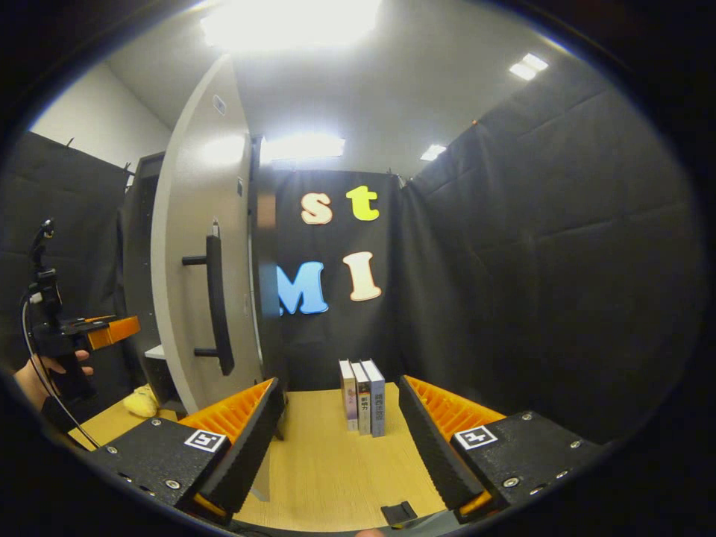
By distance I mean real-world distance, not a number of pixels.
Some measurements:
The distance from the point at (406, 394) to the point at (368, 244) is 118.8cm.
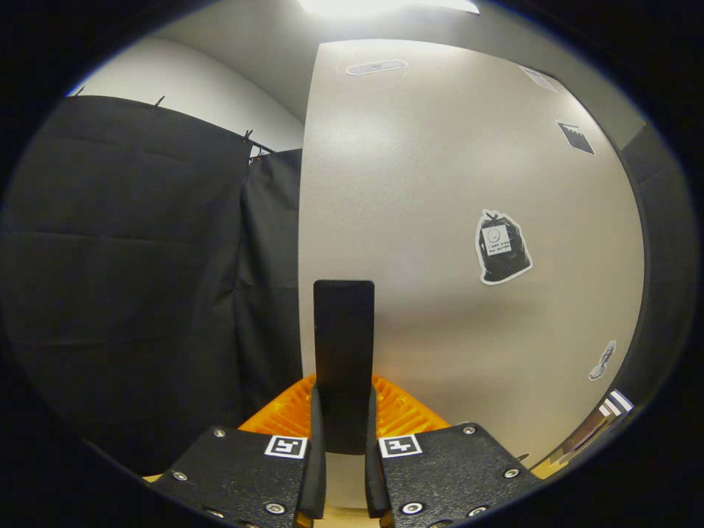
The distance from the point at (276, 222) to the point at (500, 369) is 105.8cm.
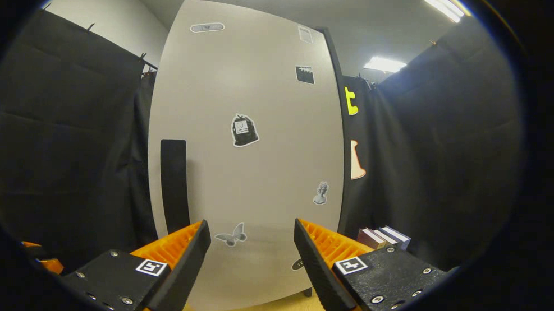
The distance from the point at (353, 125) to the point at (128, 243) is 186.4cm.
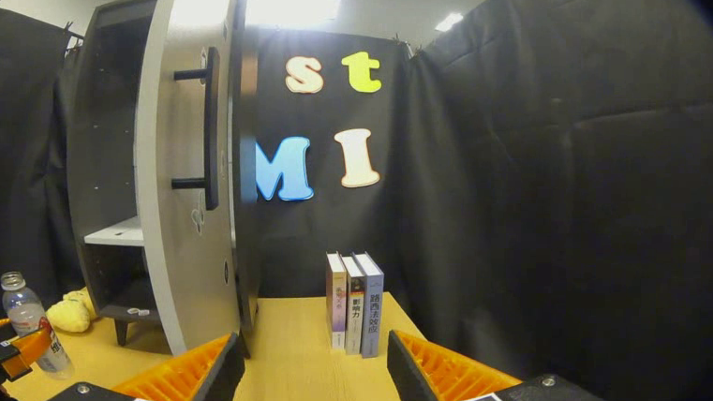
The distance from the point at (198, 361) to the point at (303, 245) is 108.3cm.
